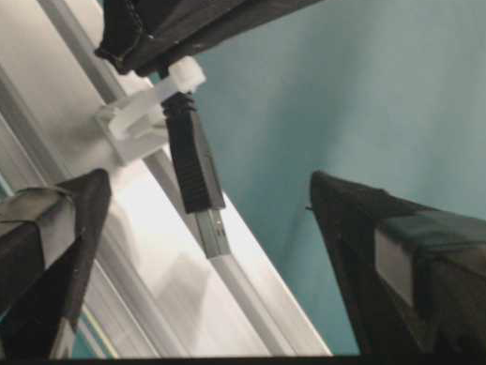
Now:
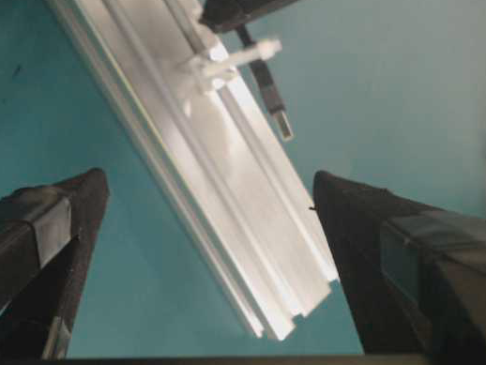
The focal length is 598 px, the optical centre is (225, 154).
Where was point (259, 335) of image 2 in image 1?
out of view
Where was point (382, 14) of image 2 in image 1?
out of view
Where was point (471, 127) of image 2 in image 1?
out of view
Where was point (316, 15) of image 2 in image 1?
hidden
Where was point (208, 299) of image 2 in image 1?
out of view
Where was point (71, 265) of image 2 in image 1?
on the gripper
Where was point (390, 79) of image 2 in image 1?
out of view
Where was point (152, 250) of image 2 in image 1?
out of view
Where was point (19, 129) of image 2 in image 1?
out of view
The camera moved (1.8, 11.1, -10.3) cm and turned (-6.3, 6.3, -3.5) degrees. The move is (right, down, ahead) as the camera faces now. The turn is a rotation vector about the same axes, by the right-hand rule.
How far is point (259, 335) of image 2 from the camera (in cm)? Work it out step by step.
In image 1: out of view, so can't triangulate
Estimated depth ≈ 31.0 cm
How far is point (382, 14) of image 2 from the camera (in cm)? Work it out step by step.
In image 1: out of view, so can't triangulate
Estimated depth ≈ 41.1 cm
